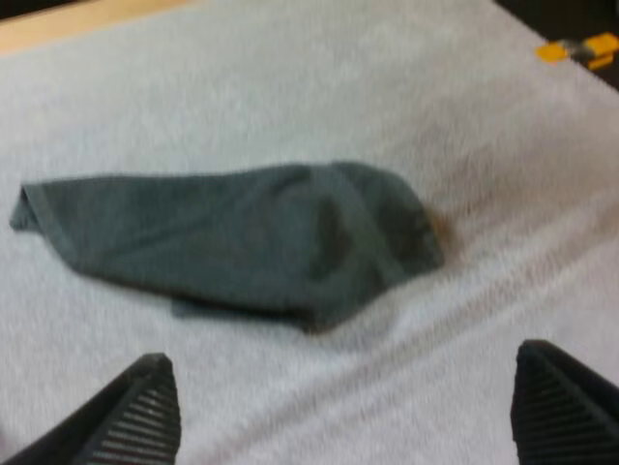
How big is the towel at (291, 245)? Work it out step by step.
Real span: about 30.2 cm
Endpoints: (61, 256), (436, 239)
Span in the image = sqrt((436 - 61)^2 + (256 - 239)^2) = 375 px
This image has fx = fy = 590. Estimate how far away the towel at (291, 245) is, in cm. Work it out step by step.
Depth = focal length * real span / span in the image = 590 * 30.2 / 375 = 47.5 cm
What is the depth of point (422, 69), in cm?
66.4
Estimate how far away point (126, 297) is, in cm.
44.4
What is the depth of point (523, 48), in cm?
71.6
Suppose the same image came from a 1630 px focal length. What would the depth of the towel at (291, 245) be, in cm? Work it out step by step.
Depth = focal length * real span / span in the image = 1630 * 30.2 / 375 = 131.3 cm
